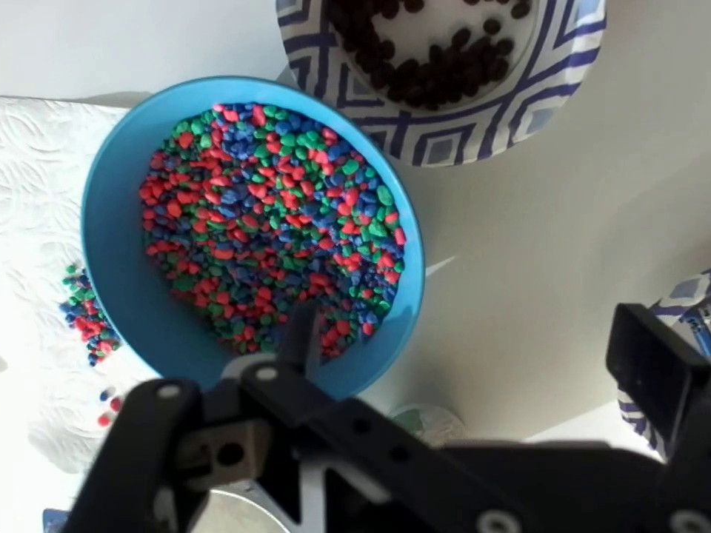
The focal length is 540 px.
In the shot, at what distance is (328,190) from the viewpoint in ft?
0.881

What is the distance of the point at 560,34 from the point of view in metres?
0.247

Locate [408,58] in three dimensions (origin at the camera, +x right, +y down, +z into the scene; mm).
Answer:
(27, -108, 281)

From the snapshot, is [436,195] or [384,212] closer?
[384,212]

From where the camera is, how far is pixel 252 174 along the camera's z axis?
274 millimetres

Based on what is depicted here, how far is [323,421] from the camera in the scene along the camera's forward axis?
9.3cm

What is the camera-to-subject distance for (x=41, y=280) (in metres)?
0.375

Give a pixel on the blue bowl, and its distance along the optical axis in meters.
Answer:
(113, 222), 0.289 meters

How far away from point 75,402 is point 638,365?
396mm

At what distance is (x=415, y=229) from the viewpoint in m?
0.244

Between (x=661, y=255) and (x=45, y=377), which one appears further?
(x=45, y=377)

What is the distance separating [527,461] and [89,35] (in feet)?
1.079

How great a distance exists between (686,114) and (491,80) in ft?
0.323

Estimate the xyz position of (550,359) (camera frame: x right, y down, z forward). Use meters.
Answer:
(0.118, 0.056, 0.328)

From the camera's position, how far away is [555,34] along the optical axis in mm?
250

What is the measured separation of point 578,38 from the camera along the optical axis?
0.776 ft

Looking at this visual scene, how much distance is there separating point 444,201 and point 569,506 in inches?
9.33

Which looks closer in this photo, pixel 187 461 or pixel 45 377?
pixel 187 461
